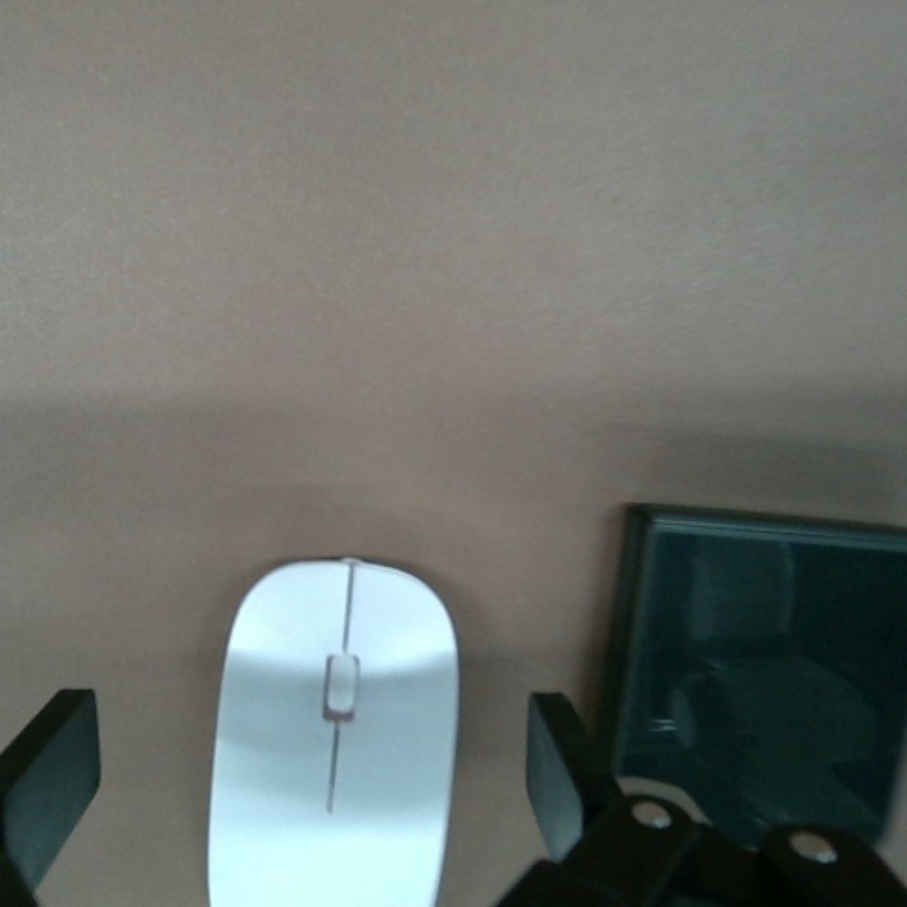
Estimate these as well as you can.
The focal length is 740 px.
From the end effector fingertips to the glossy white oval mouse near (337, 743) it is 0.7 centimeters.
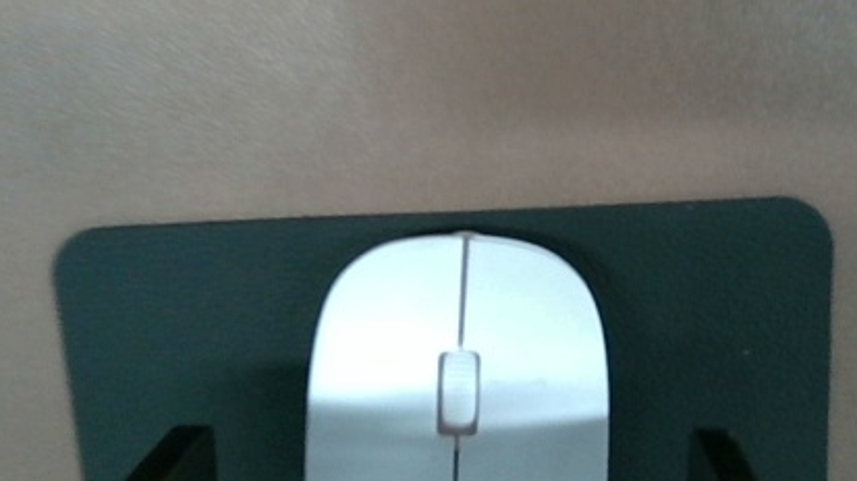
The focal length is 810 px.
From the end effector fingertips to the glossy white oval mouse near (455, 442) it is 2.0 centimeters.
